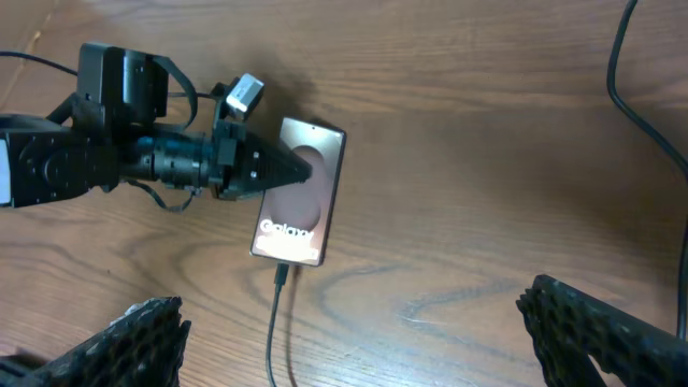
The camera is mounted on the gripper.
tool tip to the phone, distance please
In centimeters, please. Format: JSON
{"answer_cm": 30.9}

